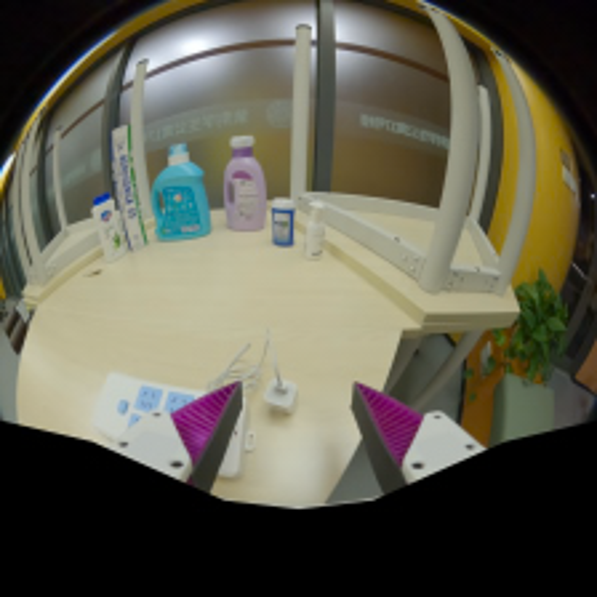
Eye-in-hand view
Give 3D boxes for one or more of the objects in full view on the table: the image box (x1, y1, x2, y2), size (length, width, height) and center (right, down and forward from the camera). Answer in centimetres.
white power plug: [264, 341, 298, 413], [4.4, 3.5, 3.4], [-1.8, 10.6, 24.9] cm

